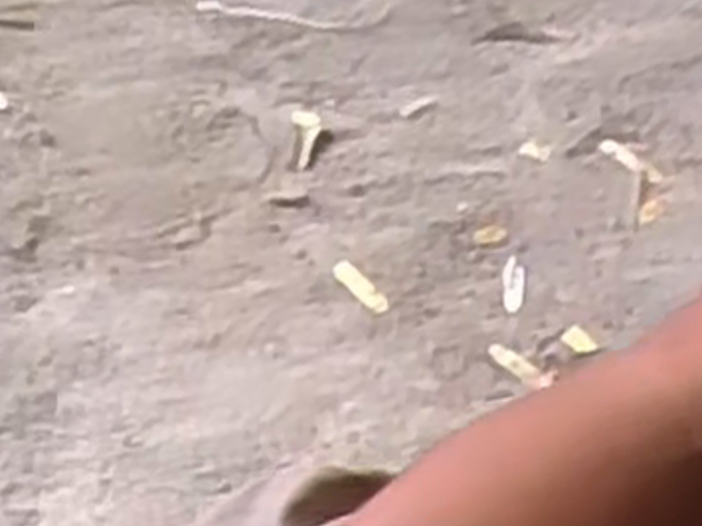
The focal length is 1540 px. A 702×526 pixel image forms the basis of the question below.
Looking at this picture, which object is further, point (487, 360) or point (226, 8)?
point (226, 8)

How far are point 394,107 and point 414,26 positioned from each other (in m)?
0.11

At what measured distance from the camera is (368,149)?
1223mm

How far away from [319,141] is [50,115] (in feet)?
0.74

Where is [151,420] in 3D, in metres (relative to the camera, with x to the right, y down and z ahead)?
(-0.136, 0.107, 1.039)

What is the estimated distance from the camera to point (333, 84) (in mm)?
1289

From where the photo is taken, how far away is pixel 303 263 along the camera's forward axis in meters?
1.14

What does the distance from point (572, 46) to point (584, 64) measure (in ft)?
0.08

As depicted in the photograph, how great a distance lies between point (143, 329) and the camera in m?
1.10

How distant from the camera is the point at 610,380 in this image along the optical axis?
35.4 cm

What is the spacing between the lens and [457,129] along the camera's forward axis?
124.0 centimetres

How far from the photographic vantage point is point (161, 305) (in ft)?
3.66

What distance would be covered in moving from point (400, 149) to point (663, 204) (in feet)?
0.68

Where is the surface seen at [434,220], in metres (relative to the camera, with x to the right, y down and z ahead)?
(0.061, -0.032, 1.165)

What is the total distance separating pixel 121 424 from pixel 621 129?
0.47 meters

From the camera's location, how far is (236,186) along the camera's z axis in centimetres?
121.3

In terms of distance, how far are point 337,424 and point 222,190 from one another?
0.26m

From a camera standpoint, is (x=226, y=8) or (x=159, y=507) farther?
(x=226, y=8)

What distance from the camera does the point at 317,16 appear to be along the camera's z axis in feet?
4.47

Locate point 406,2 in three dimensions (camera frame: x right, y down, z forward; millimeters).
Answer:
(48, -229, 1367)
